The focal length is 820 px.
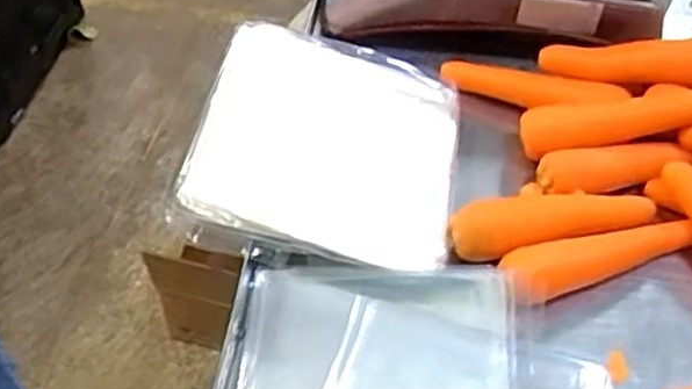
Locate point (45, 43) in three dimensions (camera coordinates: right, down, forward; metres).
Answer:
(-0.719, -0.364, 2.006)

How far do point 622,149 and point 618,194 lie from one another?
39 mm

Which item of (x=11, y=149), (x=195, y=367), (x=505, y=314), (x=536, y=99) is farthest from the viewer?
(x=11, y=149)

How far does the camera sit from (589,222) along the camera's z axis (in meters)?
0.648

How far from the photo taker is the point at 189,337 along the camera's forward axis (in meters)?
1.585

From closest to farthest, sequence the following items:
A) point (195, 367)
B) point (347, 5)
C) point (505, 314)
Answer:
point (505, 314)
point (347, 5)
point (195, 367)

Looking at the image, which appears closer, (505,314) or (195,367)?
(505,314)

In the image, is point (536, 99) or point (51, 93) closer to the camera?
point (536, 99)

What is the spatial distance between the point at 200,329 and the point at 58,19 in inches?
37.99

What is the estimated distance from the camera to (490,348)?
585 millimetres

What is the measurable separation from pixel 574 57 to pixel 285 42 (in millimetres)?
267

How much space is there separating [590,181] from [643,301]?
0.106m

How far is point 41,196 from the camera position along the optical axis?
6.061ft

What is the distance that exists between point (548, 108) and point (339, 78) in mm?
190

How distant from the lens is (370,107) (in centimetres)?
75.4

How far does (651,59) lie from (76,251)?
1.376m

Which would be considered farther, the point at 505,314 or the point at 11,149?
the point at 11,149

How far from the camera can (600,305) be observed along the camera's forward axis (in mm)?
640

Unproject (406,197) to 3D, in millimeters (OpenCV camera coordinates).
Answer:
(60, 3, 793)

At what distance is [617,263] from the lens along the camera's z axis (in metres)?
0.624

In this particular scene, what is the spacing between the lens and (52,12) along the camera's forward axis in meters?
2.057

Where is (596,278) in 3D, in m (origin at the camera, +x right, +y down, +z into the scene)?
(0.194, 0.065, 0.625)

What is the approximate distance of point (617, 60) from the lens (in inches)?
28.77
